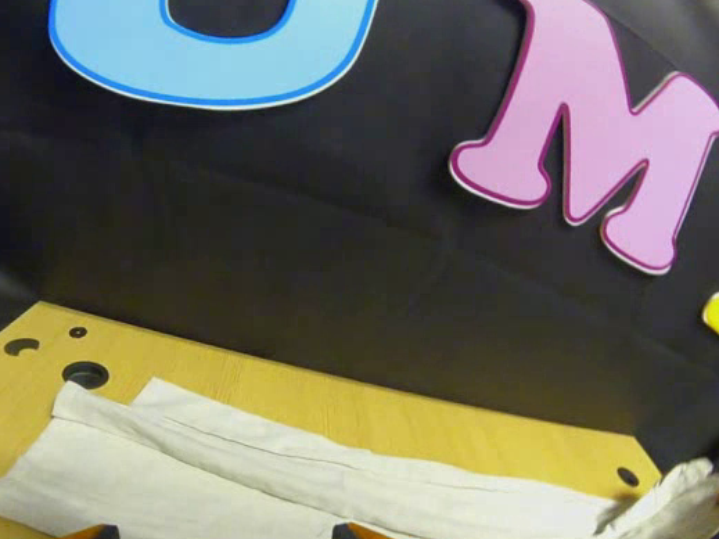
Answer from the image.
(1) how much behind the spot at (290, 492) is the spot at (161, 265)
Report lengths in millimetres. Answer in JSON.
Solution: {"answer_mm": 108}
(2) What's the depth of the spot at (464, 402) in this frame in millimetres? Answer in JSON.
Solution: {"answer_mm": 619}
(3) What's the spatial distance between the spot at (464, 402) and the spot at (579, 387) in millimetres? Answer in JSON.
Solution: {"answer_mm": 191}
(4) Which has more distance from the camera: the spot at (499, 412) or the spot at (40, 54)? Answer in JSON.
Solution: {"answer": "spot at (499, 412)"}
(5) I'd like the distance from the camera to the spot at (126, 456). Report lengths in millimetres. Answer in JSON.
Solution: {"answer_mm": 322}
(6) I'd like the distance from the camera to the spot at (579, 387). Report lengths in millimetres. Answer in JSON.
Solution: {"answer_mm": 608}
